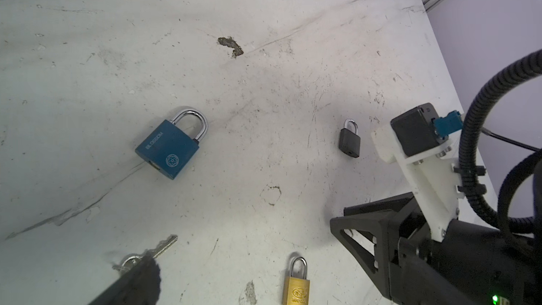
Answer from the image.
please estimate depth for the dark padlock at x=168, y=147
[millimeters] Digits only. 207
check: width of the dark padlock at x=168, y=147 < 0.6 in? nope
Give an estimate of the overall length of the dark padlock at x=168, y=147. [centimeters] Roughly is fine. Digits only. 7
